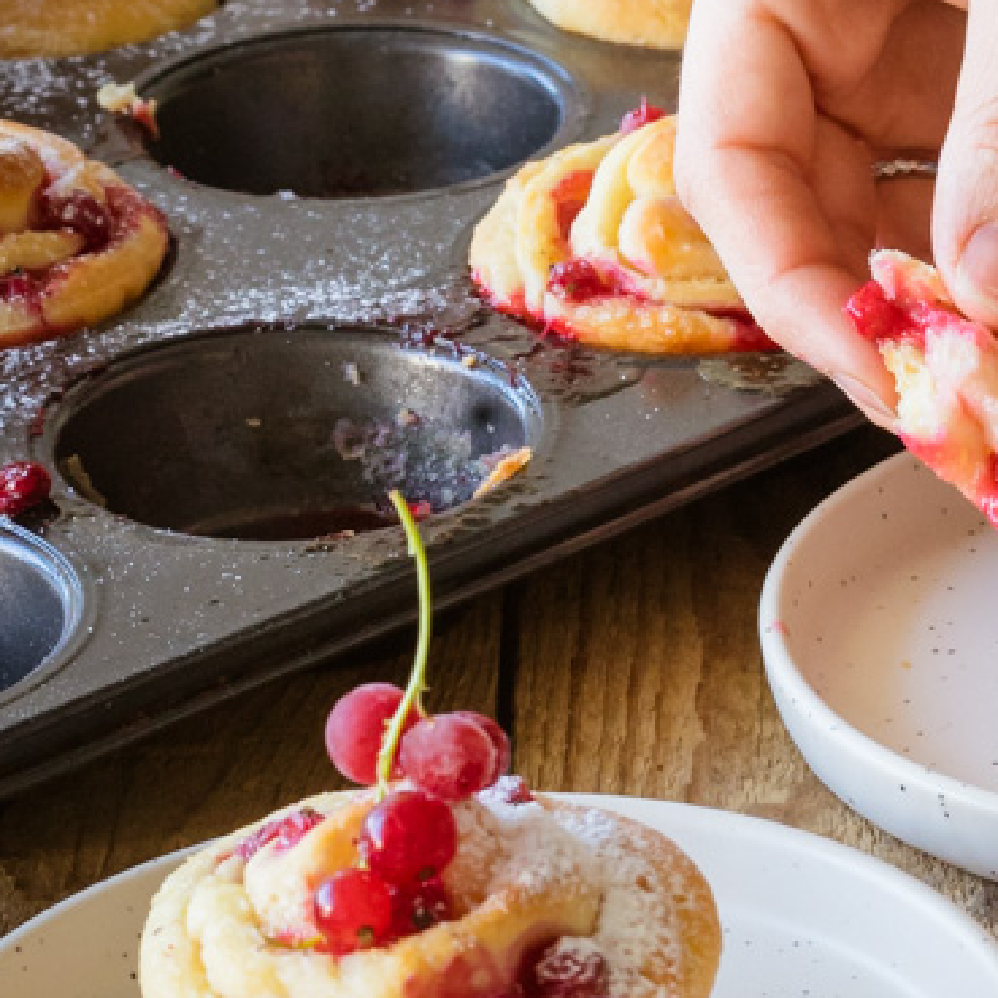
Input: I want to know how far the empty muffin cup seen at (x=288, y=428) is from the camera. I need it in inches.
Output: Around 28.1 inches.
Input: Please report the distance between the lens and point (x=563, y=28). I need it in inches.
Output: Around 31.7 inches.
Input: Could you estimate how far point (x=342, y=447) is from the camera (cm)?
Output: Around 71.5 centimeters.
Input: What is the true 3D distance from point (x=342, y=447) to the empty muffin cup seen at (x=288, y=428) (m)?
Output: Around 0.009 meters.
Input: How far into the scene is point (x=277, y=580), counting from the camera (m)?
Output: Around 0.625 meters.
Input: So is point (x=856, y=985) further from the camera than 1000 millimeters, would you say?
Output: No.
